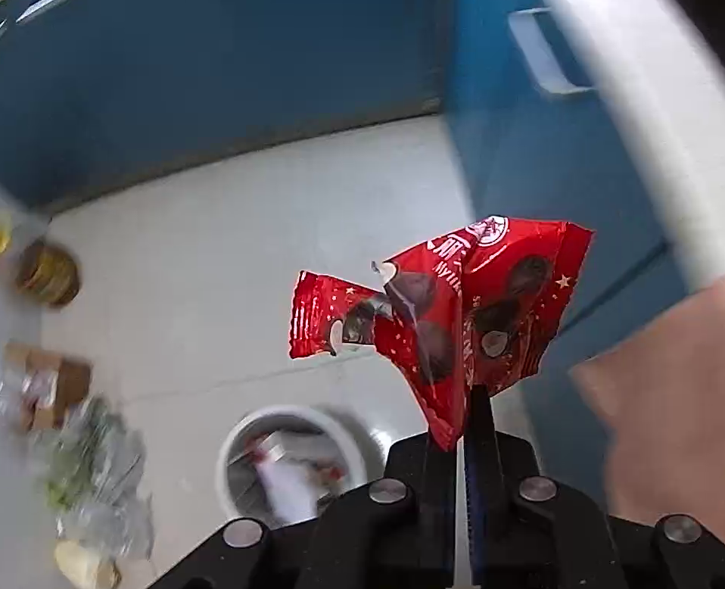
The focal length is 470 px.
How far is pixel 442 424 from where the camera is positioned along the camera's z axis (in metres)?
0.101

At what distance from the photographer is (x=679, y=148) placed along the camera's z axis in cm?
26.9

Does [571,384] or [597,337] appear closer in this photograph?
[597,337]

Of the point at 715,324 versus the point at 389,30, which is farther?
the point at 389,30

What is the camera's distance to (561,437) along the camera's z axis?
2.212ft

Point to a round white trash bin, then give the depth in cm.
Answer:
(301, 415), 76.5 cm

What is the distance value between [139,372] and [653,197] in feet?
3.777

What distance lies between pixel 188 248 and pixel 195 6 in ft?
2.047

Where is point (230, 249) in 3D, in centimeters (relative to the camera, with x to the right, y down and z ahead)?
(-34.0, -11.0, 114.7)

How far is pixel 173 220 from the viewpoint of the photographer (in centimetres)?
119.3

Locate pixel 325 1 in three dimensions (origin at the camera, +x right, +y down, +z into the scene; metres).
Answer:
(-0.097, -0.555, 0.761)

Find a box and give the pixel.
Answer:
[51, 383]

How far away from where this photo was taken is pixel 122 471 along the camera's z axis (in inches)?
37.17

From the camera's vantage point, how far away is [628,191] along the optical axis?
326 millimetres

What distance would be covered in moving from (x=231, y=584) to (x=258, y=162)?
125.2 cm

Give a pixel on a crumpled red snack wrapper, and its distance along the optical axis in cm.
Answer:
(452, 315), 10.4 cm

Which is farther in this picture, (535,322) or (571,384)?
(571,384)

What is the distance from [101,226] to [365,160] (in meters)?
0.814

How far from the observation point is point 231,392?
104.1 cm

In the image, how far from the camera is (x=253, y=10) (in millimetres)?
754
